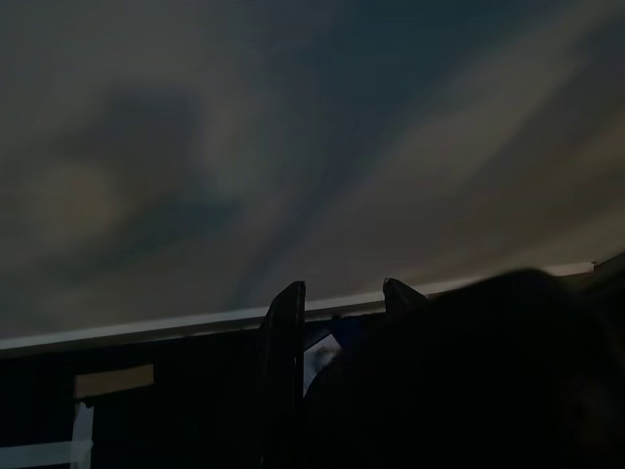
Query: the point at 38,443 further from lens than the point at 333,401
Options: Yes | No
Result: Yes
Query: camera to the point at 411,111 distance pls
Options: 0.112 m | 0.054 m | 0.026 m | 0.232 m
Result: 0.232 m
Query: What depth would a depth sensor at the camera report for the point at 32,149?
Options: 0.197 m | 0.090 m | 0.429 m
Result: 0.197 m
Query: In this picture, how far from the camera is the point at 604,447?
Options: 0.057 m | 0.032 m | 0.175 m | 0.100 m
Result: 0.057 m
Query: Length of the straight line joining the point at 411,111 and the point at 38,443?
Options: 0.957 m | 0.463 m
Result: 0.463 m
